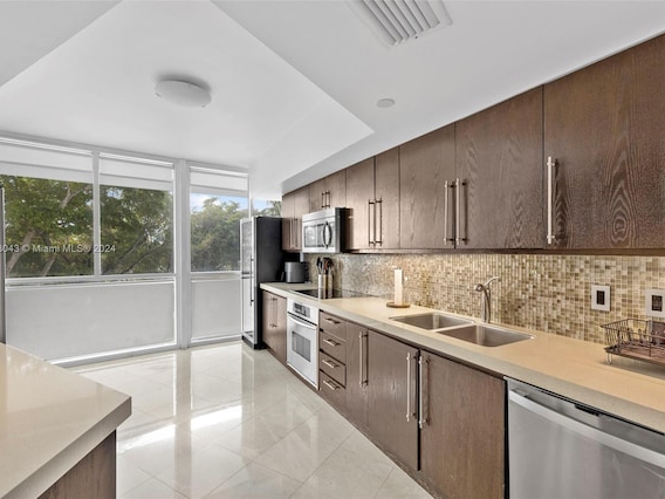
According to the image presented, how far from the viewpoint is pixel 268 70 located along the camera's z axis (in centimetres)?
239

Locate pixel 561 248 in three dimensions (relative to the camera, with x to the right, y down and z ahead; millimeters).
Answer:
(1056, -3, 1550)

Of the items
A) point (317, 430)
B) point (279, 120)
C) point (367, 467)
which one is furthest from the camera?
point (279, 120)

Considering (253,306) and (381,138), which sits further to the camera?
(253,306)

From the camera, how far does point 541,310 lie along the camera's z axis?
6.38ft

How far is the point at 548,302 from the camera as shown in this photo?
1.91m

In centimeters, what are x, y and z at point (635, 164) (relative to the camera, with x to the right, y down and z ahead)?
(117, -33, 130)

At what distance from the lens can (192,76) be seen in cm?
250

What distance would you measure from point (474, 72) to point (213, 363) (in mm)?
3978

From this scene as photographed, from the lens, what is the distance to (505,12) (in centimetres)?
129

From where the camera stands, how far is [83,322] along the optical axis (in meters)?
4.15

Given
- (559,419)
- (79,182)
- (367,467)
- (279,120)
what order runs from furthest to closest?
(79,182) > (279,120) > (367,467) > (559,419)

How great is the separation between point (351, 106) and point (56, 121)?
311 centimetres

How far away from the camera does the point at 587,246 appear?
145 cm

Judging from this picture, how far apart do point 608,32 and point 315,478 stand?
261cm

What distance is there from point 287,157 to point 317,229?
3.09 ft

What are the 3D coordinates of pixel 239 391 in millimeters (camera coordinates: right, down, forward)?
(-897, 1376, 3332)

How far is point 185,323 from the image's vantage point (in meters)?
4.79

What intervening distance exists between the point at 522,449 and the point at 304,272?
12.0 ft

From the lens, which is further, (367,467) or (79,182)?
(79,182)

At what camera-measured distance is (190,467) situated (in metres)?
2.18

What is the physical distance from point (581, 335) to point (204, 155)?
449 centimetres

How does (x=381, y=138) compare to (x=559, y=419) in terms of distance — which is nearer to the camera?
(x=559, y=419)
